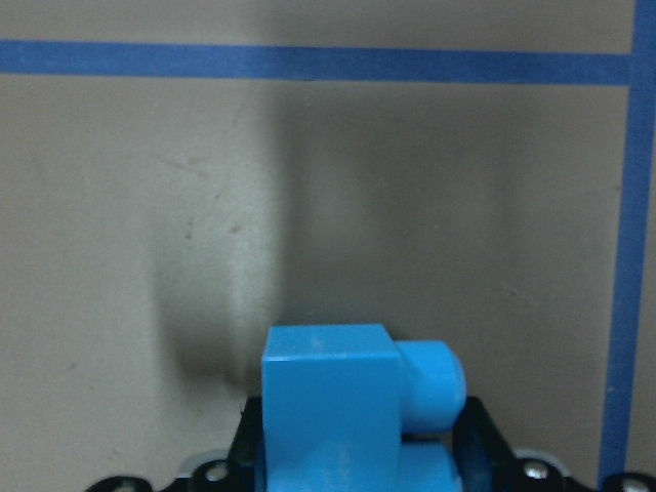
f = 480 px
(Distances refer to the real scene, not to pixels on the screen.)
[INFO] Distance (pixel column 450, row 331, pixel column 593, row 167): 7.2 centimeters
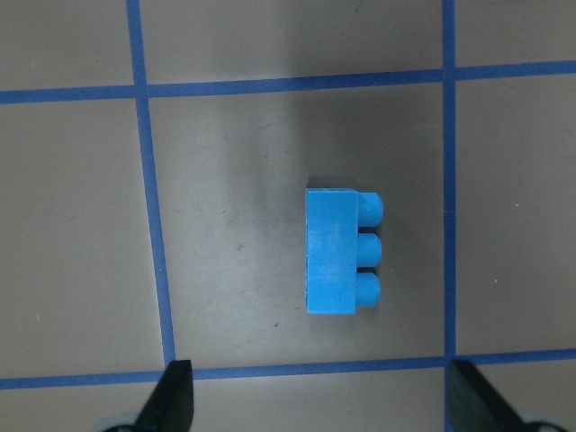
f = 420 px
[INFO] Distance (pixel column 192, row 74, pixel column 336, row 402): 30.1 centimeters
